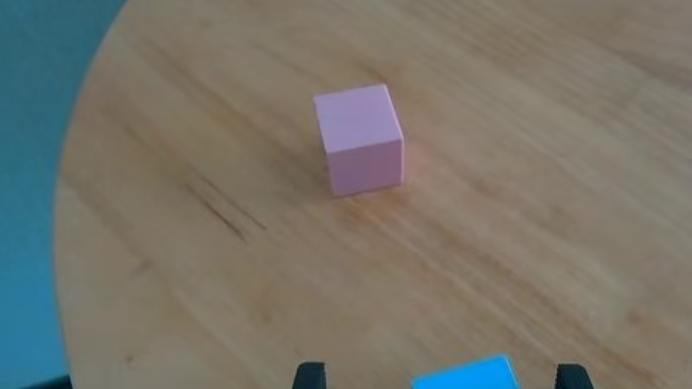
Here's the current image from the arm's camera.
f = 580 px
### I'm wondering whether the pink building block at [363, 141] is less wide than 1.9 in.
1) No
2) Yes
2

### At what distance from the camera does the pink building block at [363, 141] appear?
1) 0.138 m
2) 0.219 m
2

